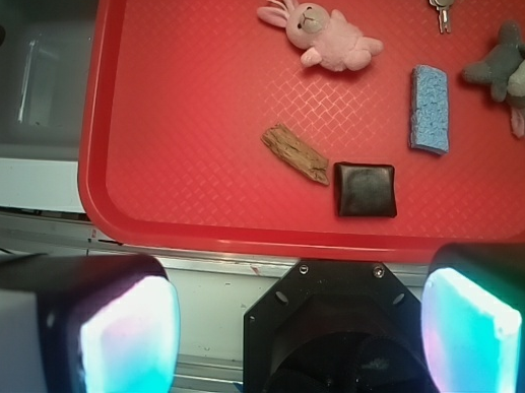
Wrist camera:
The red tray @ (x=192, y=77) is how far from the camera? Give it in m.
Around 0.298 m.
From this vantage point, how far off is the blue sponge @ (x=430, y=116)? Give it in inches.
About 10.4 in.
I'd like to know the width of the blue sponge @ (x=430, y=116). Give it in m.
That'd be about 0.029 m.
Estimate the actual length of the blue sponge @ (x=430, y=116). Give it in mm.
close to 68 mm
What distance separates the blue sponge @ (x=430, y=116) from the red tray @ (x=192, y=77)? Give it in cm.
Around 20.5 cm, point to point.
